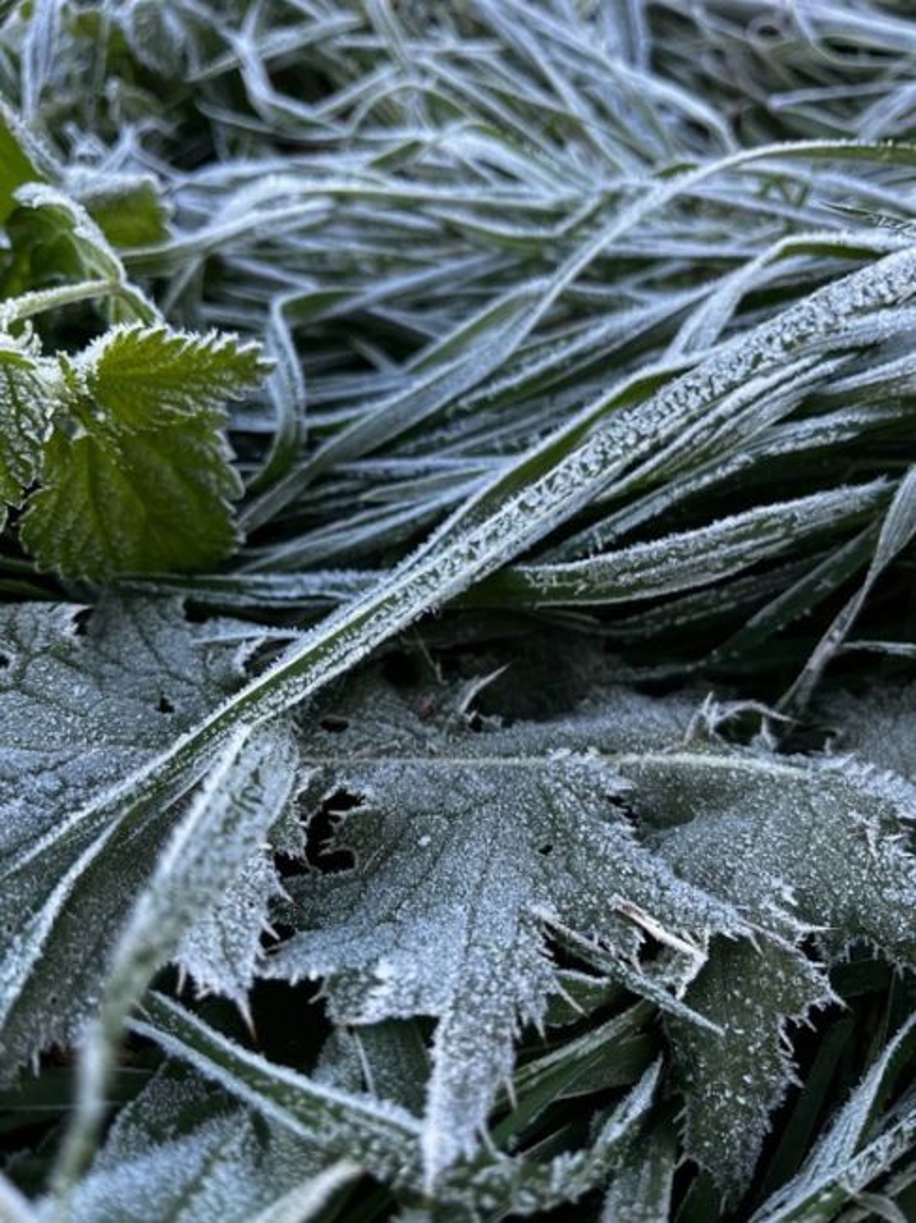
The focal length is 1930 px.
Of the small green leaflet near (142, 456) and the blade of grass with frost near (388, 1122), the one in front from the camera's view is the blade of grass with frost.
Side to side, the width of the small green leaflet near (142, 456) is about 3.1 centimetres.
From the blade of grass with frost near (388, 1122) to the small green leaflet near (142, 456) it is 11.8 centimetres.
